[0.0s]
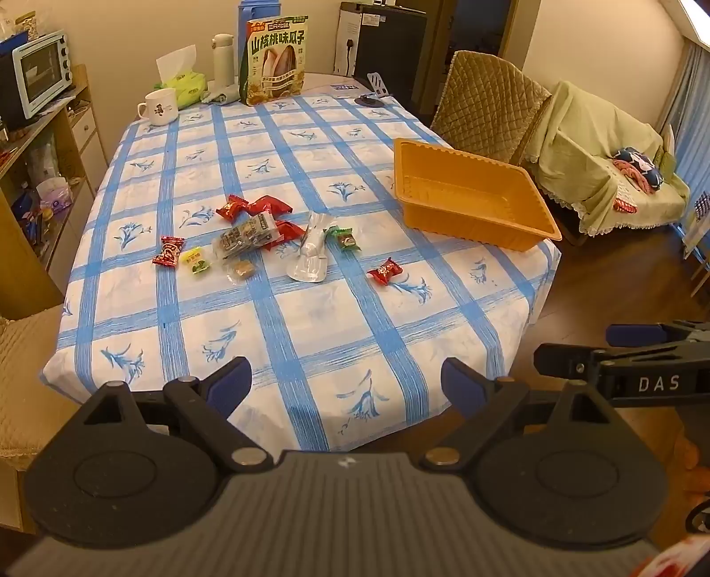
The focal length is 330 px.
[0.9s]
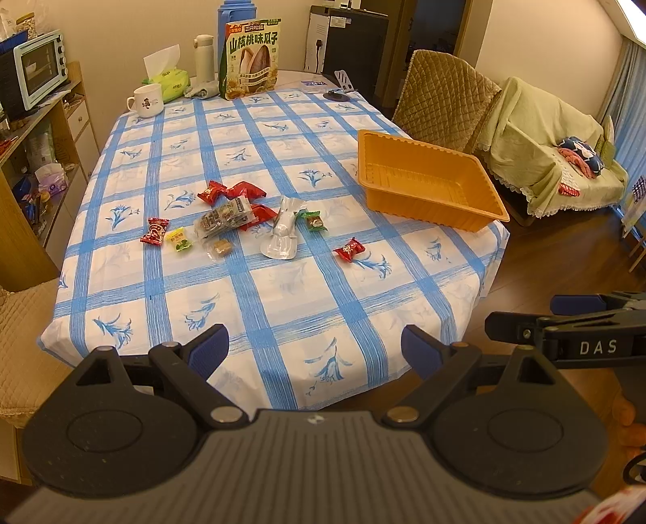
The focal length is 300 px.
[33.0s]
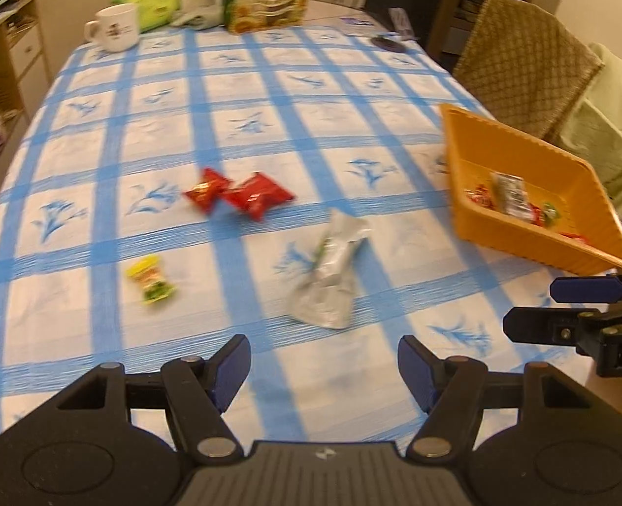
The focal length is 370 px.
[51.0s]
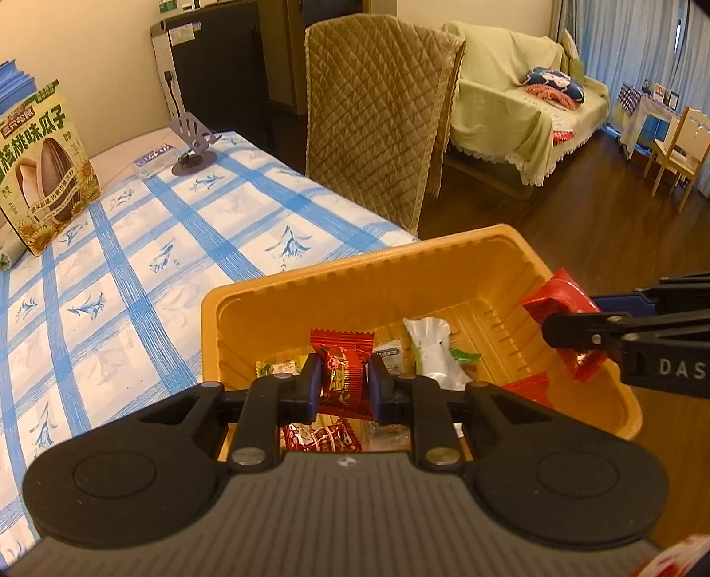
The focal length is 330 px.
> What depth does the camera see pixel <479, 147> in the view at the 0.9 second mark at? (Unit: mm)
1895
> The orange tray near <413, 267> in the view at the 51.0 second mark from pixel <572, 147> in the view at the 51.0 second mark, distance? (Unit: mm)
2387
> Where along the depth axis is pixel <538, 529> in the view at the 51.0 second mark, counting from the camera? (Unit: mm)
35
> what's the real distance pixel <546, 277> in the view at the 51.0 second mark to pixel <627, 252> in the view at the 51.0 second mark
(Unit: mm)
1911
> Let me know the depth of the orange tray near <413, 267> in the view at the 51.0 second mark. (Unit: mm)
266
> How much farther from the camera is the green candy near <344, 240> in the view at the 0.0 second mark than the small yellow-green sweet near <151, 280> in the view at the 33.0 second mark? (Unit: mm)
161
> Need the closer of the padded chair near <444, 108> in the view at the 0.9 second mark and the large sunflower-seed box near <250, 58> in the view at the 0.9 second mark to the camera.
large sunflower-seed box
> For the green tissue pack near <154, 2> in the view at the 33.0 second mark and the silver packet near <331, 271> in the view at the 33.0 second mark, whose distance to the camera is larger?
green tissue pack
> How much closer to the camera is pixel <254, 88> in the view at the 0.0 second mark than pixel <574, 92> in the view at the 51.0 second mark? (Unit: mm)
993
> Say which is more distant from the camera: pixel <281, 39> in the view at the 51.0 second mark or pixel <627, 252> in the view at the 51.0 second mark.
pixel <281, 39> in the view at the 51.0 second mark
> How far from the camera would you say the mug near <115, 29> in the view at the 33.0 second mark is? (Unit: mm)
520
